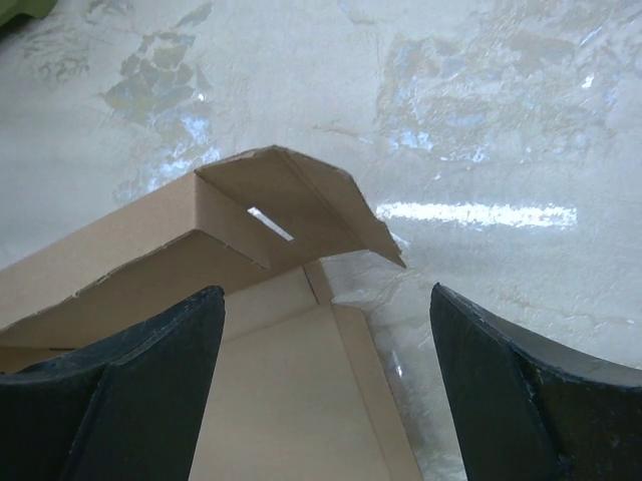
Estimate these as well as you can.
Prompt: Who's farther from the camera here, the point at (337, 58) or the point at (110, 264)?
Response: point at (337, 58)

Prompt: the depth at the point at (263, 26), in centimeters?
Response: 29.0

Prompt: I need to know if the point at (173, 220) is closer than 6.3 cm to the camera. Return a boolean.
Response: False

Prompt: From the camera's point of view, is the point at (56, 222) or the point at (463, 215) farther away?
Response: point at (56, 222)

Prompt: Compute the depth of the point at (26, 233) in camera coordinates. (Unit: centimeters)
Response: 33.1

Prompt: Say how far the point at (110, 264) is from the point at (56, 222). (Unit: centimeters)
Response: 23.2

